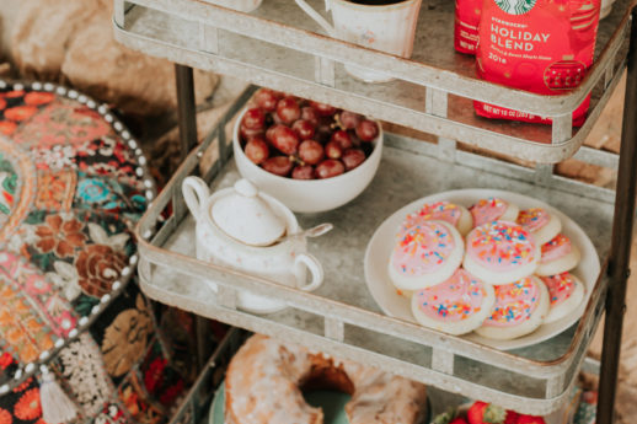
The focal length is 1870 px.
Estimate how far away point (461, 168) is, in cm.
224.4
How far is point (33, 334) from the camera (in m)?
2.18
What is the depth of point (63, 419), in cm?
219.7
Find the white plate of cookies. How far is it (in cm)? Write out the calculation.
Location: (482, 267)
Opposite edges: (364, 255), (595, 277)
Span in pixels = sqrt((595 - 364)**2 + (277 - 255)**2) = 232 px
Actual span ~ 25.1 cm
Distance = focal length * actual span / span in pixels = 1870 * 25.1 / 232 = 202.3 cm
